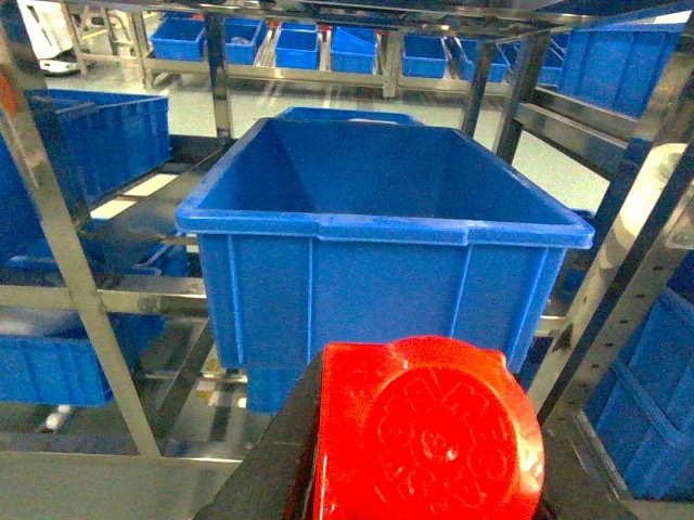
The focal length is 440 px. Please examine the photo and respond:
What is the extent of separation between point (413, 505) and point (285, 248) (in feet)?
1.011

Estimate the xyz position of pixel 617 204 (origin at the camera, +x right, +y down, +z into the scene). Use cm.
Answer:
(32.1, -7.9, 53.1)

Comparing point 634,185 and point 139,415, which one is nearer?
point 634,185

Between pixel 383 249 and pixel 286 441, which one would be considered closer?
pixel 286 441

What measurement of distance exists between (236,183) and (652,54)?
0.819 meters

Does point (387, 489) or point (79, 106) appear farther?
point (79, 106)

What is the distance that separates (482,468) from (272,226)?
0.300m

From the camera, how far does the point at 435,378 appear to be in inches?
2.63

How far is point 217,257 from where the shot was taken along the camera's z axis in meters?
0.362

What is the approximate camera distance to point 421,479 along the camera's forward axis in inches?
2.41

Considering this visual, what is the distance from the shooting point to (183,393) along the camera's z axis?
0.962 m

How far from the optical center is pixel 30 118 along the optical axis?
0.429m

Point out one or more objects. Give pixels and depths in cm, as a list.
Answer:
- red block (428, 433): 6.4 cm

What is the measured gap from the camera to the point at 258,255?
1.180 ft

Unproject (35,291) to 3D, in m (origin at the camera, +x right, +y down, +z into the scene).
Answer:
(-0.411, 0.030, 0.556)

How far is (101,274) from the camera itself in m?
0.572

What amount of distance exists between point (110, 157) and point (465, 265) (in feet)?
2.723

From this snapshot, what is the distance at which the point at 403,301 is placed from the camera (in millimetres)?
389
